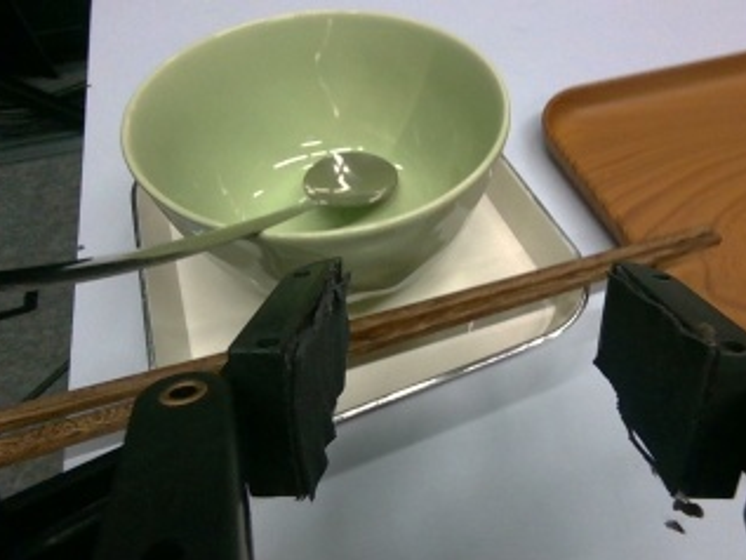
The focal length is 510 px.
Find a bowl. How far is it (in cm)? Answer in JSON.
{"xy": [309, 85], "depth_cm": 20.8}
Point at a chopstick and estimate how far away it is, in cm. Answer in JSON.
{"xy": [413, 323], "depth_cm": 16.4}
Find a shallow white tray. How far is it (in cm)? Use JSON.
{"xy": [201, 300], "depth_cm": 19.4}
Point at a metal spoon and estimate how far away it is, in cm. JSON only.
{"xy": [349, 180], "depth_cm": 20.9}
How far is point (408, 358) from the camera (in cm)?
18.0
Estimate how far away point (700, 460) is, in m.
0.075
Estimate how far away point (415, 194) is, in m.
0.215
